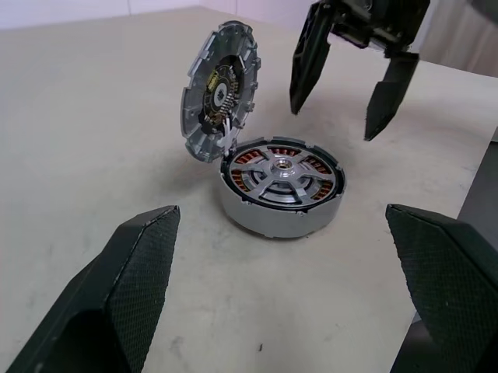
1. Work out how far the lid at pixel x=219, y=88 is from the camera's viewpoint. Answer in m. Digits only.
0.20
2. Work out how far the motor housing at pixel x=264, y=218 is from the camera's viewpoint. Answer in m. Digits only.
0.20
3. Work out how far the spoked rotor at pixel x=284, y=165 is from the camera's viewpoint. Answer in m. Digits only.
0.23
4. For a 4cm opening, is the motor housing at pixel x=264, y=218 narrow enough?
No.
